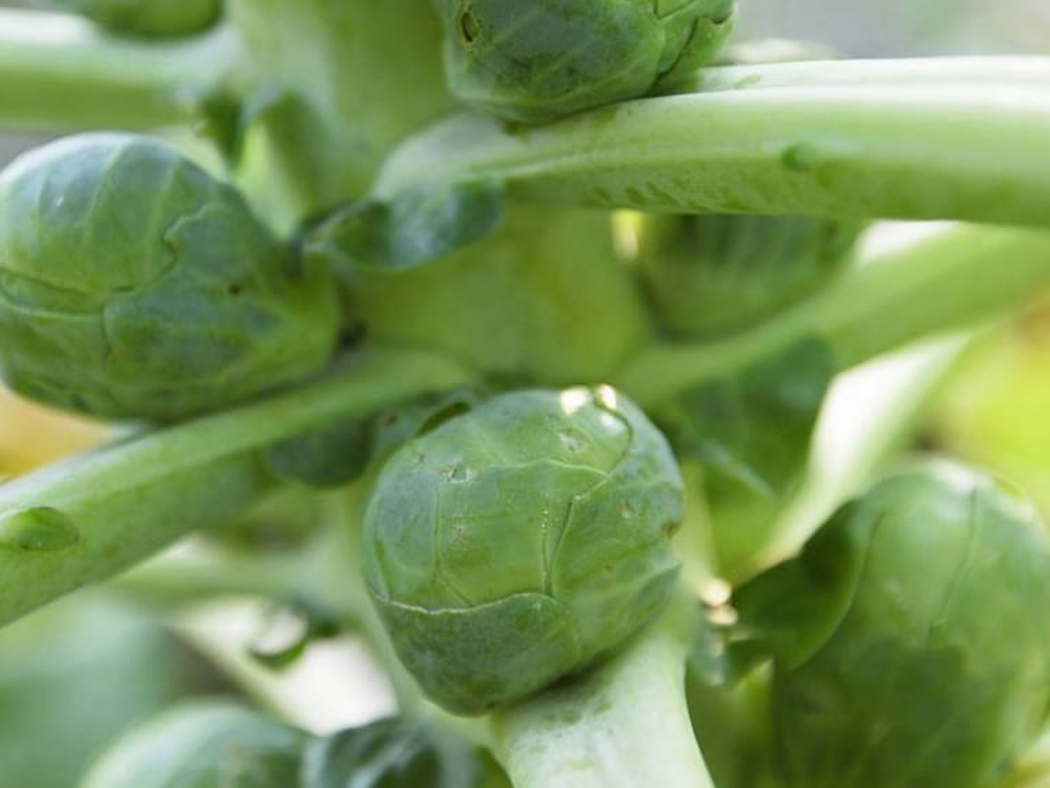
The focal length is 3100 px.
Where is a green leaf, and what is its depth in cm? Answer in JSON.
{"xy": [409, 226], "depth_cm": 26.8}
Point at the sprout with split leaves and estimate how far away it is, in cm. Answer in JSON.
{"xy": [133, 286], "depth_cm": 26.6}
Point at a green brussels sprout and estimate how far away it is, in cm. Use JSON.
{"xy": [905, 660], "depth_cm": 28.3}
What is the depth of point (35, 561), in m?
0.25
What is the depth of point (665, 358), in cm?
29.3
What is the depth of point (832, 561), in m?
0.29
